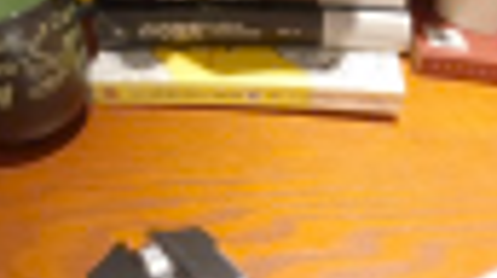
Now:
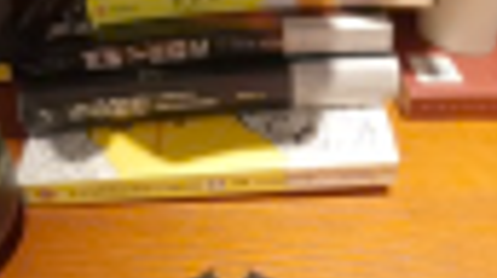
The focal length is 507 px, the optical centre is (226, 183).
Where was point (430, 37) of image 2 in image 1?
[444, 14]
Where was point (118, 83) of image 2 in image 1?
[181, 11]
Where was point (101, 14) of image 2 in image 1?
out of view
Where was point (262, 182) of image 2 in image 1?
[292, 98]
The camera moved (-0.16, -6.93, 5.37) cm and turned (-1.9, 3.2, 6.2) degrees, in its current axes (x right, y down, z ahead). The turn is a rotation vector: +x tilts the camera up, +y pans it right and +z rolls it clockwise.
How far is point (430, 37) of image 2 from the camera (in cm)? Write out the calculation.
Same point in image 1: (444, 14)
Lens distortion: too large to triangulate
Depth ~ 34.5 cm
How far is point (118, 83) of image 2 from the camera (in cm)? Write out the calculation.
Same point in image 1: (181, 11)
Lens distortion: too large to triangulate
Depth ~ 27.8 cm
